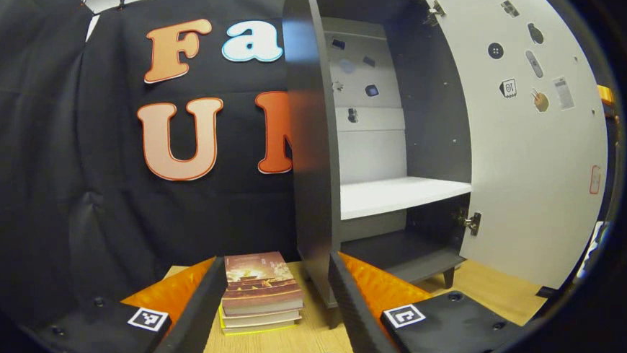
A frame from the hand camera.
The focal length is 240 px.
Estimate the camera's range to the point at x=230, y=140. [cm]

69.1 cm

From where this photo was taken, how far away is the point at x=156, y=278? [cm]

73.6 cm

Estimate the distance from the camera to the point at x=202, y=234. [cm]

72.2 cm

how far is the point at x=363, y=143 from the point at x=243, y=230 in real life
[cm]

51.3 cm

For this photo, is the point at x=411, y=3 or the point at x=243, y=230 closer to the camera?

the point at x=411, y=3

